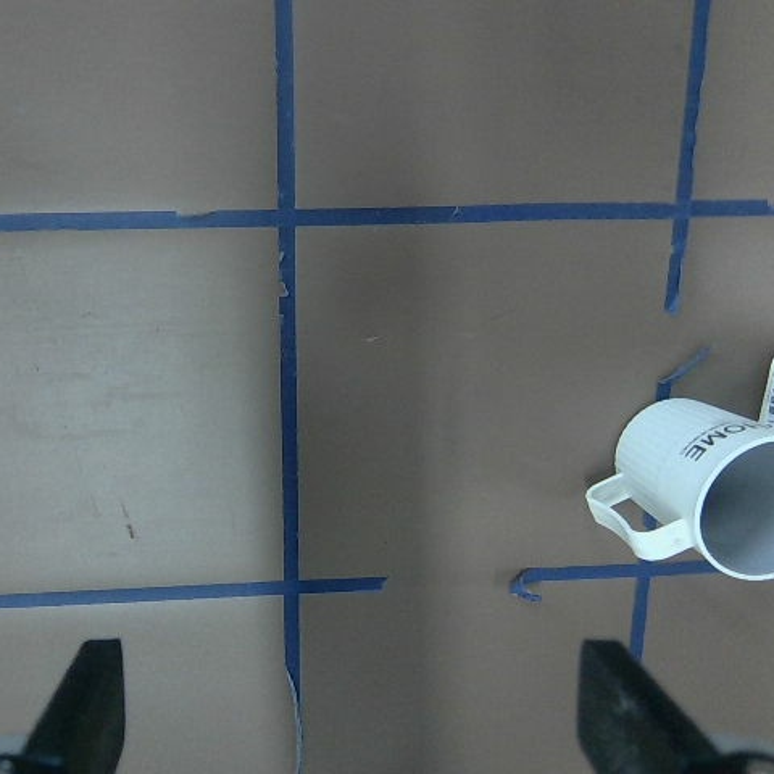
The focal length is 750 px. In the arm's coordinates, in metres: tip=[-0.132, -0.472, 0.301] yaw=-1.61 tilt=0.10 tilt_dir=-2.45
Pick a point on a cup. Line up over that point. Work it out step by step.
Cup: pixel (711, 471)
Where the gripper would land: (277, 390)
Gap right in the picture ≈ 0.221 m
Gap up in the picture ≈ -0.032 m
Picture right, in the arm's axes = (cos(yaw), sin(yaw)) = (cos(-1.61), sin(-1.61)) = (-0.039, -0.999)
Picture up, in the arm's axes = (-sin(yaw), cos(yaw)) = (0.999, -0.039)
Move = gap right · picture right + gap up · picture up = 0.221 · (-0.039, -0.999) + (-0.032) · (0.999, -0.039) = (-0.041, -0.220) m
Goal = tip + move = (-0.132, -0.472) + (-0.041, -0.220) = (-0.173, -0.692) m
Distance to move = √((-0.041)² + (-0.220)²) = 0.224 m
Lined up to begin with (within 0.02 m)? 0.224 ≥ 0.02, so no
